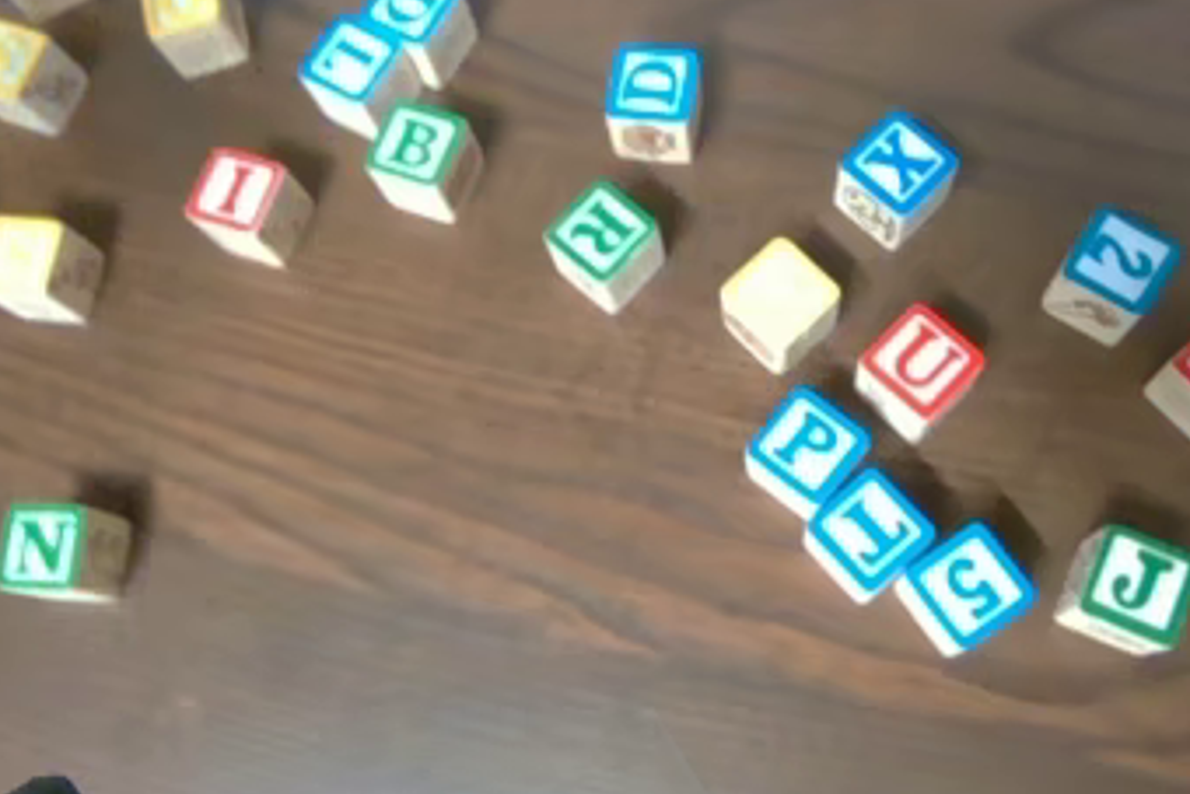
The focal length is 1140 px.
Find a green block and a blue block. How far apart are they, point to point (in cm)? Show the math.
Green block: pixel (603, 229), depth ≈ 39.7 cm
Blue block: pixel (813, 442), depth ≈ 36.9 cm
Difference in the image plane ≈ 10.1 cm
Depth difference = 39.7 − 36.9 = 2.8 cm
Straight-line distance = √(difference in the image plane² + depth difference²) = √(10.1² + 2.8²) = 10.5 cm
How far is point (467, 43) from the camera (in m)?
0.451
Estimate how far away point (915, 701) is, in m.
0.373
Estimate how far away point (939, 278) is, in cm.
41.1
